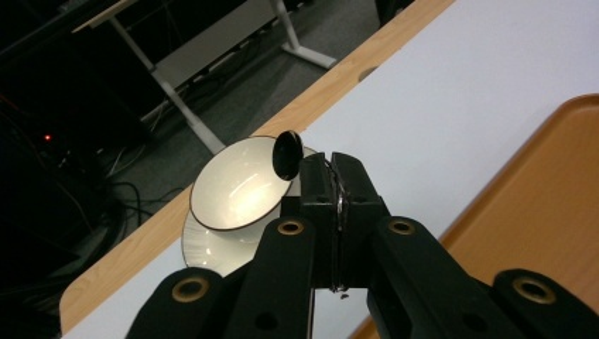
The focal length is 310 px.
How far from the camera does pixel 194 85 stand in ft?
6.793

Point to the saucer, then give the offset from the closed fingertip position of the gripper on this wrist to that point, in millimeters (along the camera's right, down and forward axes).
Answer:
[212, 247], offset (-104, 78, 220)

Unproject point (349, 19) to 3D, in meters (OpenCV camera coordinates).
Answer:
(0.313, -0.944, 1.912)

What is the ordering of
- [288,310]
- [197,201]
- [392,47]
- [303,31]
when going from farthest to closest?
[303,31] → [392,47] → [197,201] → [288,310]

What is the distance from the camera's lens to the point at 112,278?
402mm

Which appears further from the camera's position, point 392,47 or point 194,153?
point 194,153

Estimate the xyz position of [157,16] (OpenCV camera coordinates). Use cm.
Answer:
(-68.1, -73.6, 145.9)

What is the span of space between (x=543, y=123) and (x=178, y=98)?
5.312 ft

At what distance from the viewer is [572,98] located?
29.6cm

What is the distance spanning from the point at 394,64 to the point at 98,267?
513 mm

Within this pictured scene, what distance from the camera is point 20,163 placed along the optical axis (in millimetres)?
1042

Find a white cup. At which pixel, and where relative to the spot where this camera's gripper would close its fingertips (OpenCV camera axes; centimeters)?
(236, 184), offset (-8.0, 0.9, 23.0)

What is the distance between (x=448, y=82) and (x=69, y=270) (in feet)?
4.499

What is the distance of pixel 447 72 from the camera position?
0.400 m

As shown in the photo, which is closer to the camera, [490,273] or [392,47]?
[490,273]

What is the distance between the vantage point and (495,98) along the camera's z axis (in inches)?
13.67

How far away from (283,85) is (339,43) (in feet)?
1.398

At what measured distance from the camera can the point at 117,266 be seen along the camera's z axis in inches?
16.26

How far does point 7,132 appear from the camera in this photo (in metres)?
1.037
